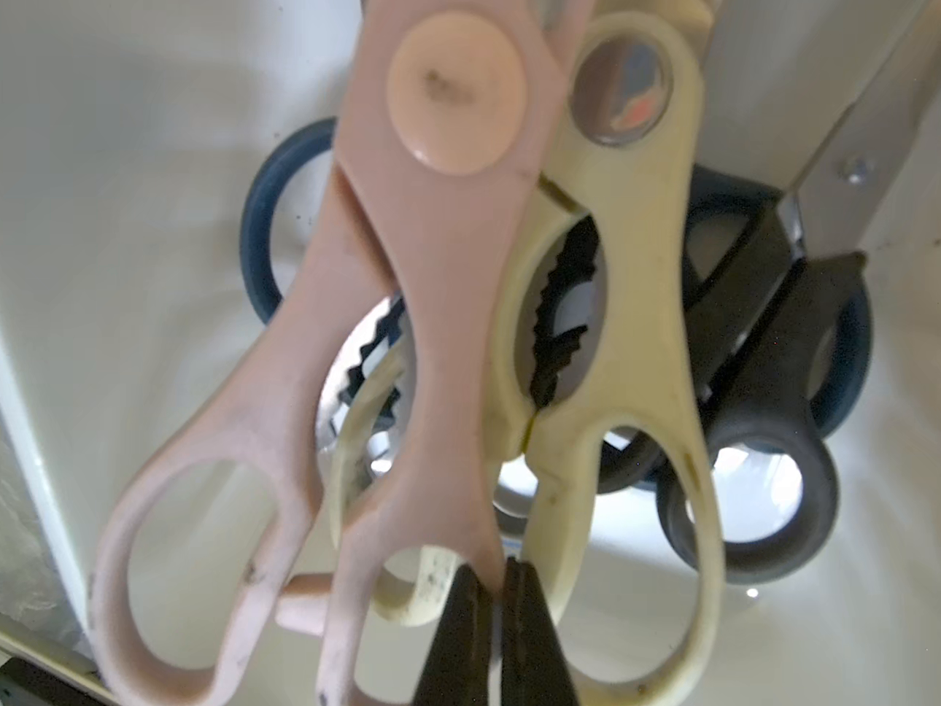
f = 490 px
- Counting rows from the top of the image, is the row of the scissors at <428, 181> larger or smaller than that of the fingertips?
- Smaller
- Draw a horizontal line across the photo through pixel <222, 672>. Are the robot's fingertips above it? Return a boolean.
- True
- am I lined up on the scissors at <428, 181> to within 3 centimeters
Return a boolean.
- False
